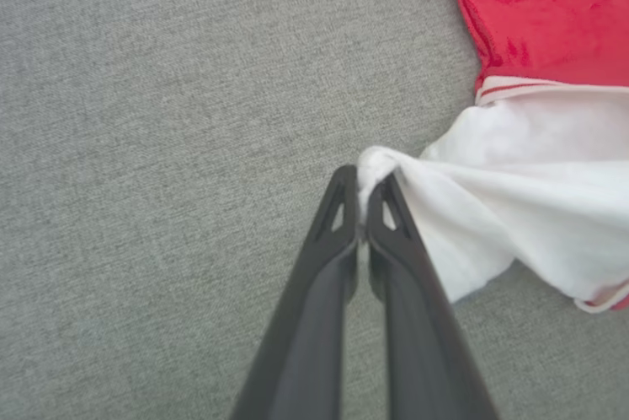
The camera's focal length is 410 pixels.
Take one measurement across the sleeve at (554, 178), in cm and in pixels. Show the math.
Real span: about 6.7 cm
Opposite edges: (550, 285), (558, 85)
Apparent span = sqrt((558 - 550)^2 + (285 - 85)^2) = 200 px
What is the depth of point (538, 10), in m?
0.181
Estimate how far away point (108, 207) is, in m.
0.146
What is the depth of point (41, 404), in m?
0.130
